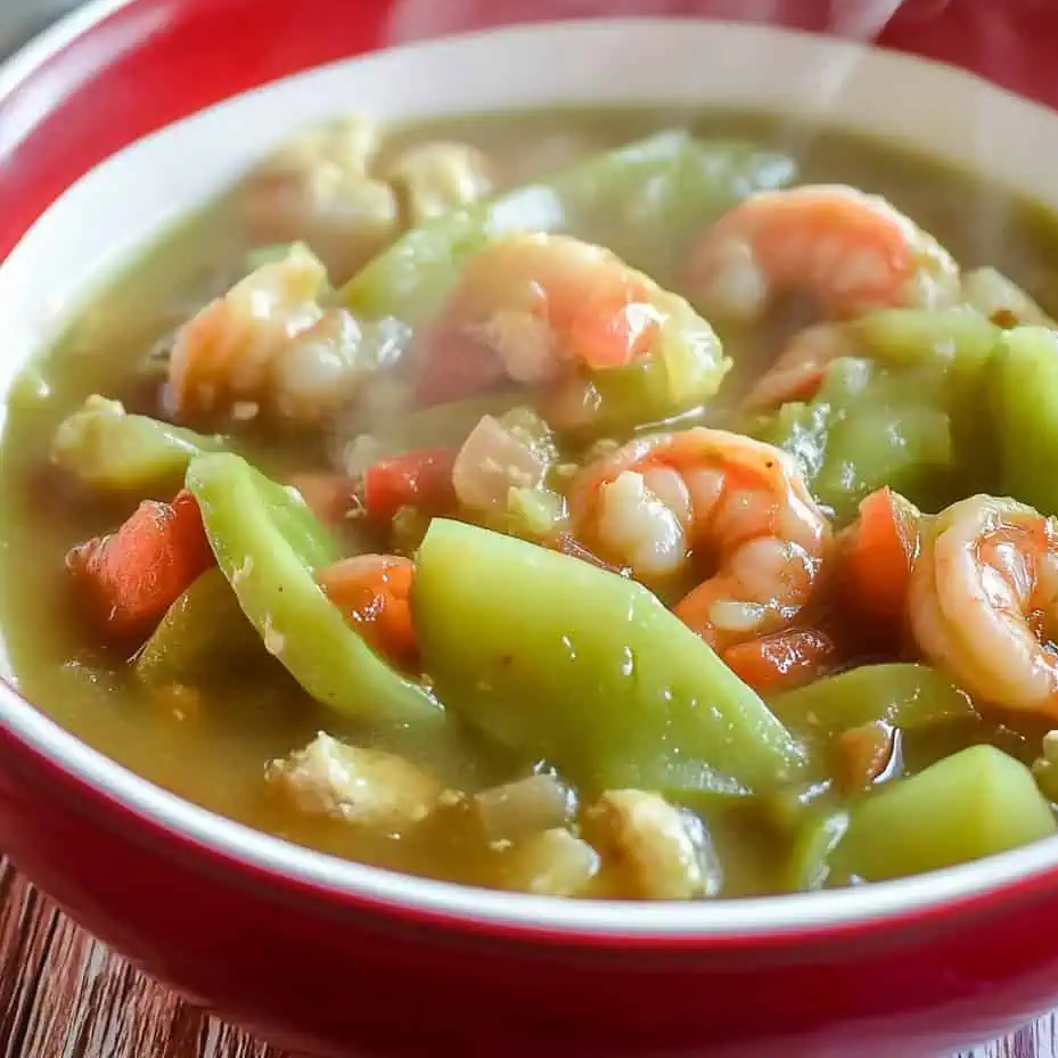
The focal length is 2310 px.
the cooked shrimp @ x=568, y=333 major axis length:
1.5 inches
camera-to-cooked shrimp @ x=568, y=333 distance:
11.8 inches
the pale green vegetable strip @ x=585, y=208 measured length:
2.6 inches
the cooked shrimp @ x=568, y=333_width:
1.0 inches
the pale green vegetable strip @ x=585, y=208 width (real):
0.8 inches
